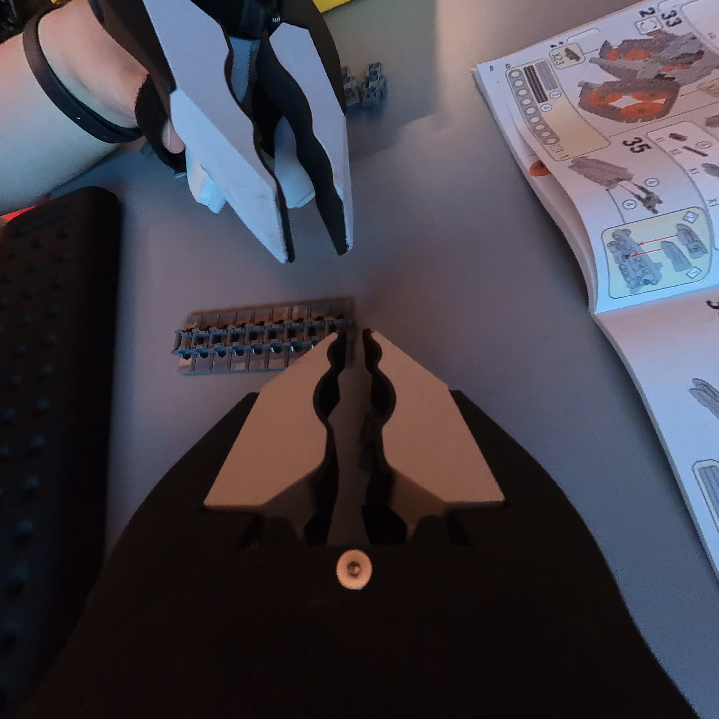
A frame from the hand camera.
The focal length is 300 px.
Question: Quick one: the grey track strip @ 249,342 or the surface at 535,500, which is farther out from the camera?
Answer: The grey track strip @ 249,342 is more distant.

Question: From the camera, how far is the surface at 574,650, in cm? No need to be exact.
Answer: I'd say 4 centimeters.

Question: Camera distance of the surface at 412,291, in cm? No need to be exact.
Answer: Roughly 17 centimeters from the viewpoint.

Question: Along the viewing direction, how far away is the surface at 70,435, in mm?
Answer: It's 169 millimeters away.

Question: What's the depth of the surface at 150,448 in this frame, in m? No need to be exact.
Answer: Depth: 0.17 meters.

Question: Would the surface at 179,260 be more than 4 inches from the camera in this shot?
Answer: Yes

